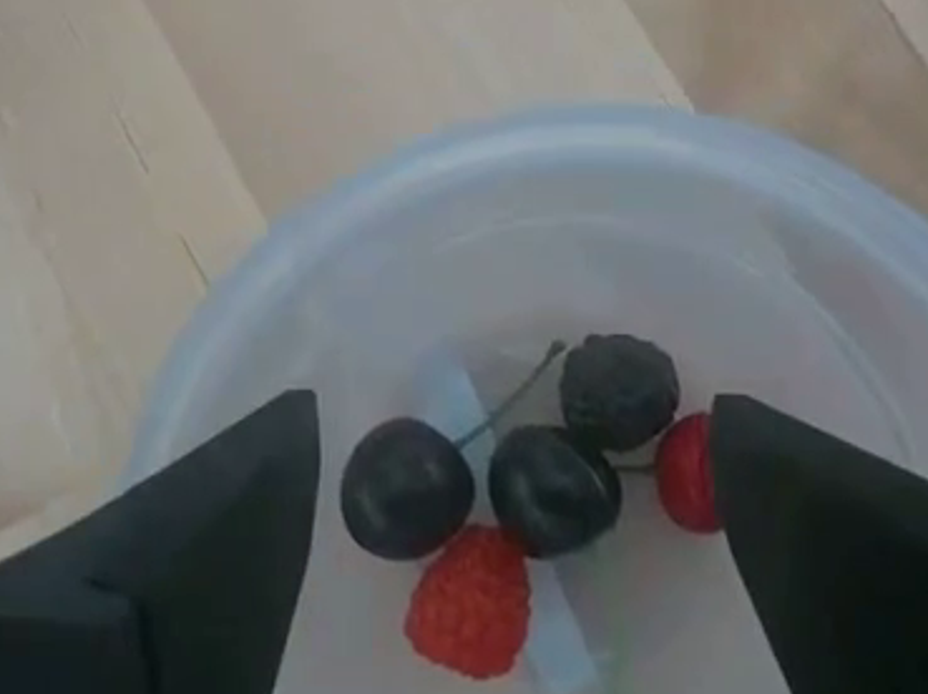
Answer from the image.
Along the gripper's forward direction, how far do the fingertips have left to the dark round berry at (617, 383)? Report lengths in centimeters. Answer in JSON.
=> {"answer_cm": 4.2}
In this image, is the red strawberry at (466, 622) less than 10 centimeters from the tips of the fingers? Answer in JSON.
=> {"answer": true}
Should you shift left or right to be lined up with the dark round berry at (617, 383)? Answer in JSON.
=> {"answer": "right"}
